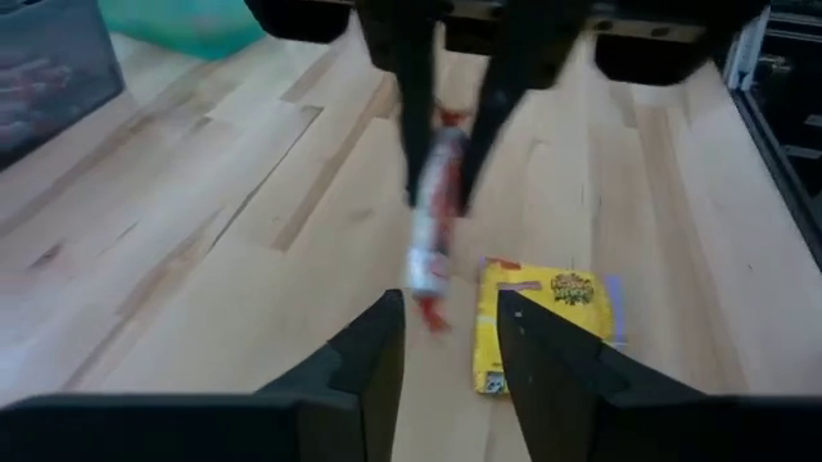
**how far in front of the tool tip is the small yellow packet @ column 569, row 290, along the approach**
10.3 centimeters

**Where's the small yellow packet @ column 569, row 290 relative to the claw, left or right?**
right

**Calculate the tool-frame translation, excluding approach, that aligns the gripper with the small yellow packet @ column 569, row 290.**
right by 7.3 centimeters / down by 4.9 centimeters

